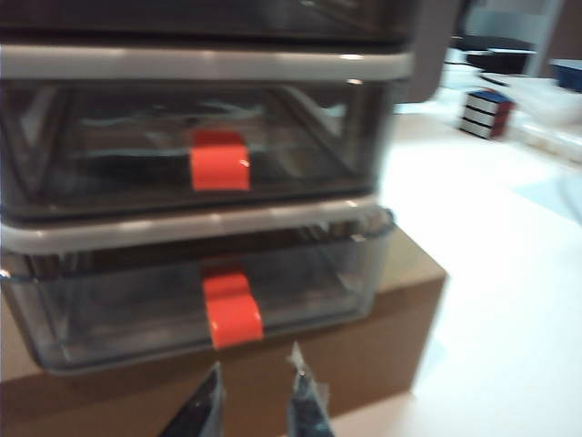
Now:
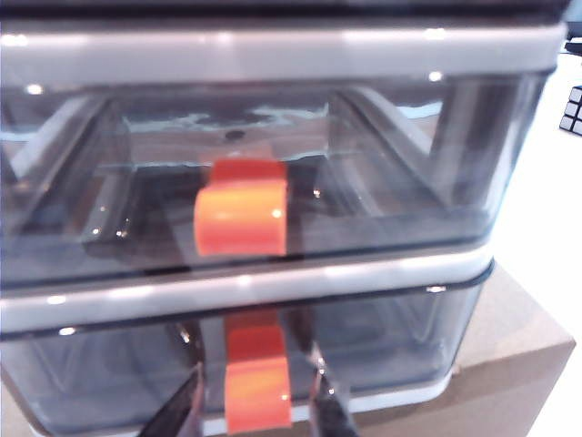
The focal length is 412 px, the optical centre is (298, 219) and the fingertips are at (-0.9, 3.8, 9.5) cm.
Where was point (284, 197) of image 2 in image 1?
[246, 154]
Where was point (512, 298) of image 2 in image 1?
[405, 246]
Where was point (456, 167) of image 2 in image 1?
[356, 145]
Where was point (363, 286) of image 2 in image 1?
[300, 222]
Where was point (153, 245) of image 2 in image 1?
[144, 193]
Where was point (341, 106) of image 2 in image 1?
[274, 104]
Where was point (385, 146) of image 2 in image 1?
[307, 131]
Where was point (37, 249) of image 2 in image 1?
[57, 196]
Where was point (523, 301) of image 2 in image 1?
[412, 248]
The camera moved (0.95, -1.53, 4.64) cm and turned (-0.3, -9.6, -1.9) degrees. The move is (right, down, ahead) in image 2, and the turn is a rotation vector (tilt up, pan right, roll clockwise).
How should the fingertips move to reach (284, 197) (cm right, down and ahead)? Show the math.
Same point in image 1: (246, 154)
Lens distortion: small
With the camera's turn undone = (246, 154) rotated by (0.3, 9.6, 1.9) degrees = (317, 152)
Disparity in y = 152 - 197 = -45 px
Pixels from centre = 152 - 219 = -67 px
Depth = (focal length * move down - pixels from centre * move ahead) / disparity = (412 * (-1.53) - (-67) * 4.64) / (-45) = (-630.36 - (-310.88)) / (-45) = -319.48 / (-45) = 7.1 cm
Right of the camera = (x - centre x) * depth / focal length = (284 - 298) * 7.1 / 412 = -0.2 cm
Down from the camera = (y - centre y) * depth / focal length = (197 - 219) * 7.1 / 412 = -0.4 cm
Offset = (right, down, depth) - fingertips = (-0.2, -0.4, 7.1) - (-0.9, 3.8, 9.5) = (0.7, -4.2, -2.4) cm
Between the fingers? no
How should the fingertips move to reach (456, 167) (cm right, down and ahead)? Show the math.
Same point in image 1: (356, 145)
Lens distortion: small
With the camera's turn undone = (356, 145) rotated by (0.3, 9.6, 1.9) degrees = (431, 143)
Disparity in x = 431 - 456 = -25 px
Pixels from centre = 431 - 298 = 133 px
Depth = (focal length * move right - pixels from centre * move ahead) / disparity = (412 * 0.95 - 133 * 4.64) / (-25) = (391.4 - 617.12) / (-25) = -225.72 / (-25) = 9.0 cm
Right of the camera = (x - centre x) * depth / focal length = (456 - 298) * 9.0 / 412 = 3.5 cm
Down from the camera = (y - centre y) * depth / focal length = (167 - 219) * 9.0 / 412 = -1.1 cm
Offset = (right, down, depth) - fingertips = (3.5, -1.1, 9.0) - (-0.9, 3.8, 9.5) = (4.4, -4.9, -0.5) cm
Between the fingers? no
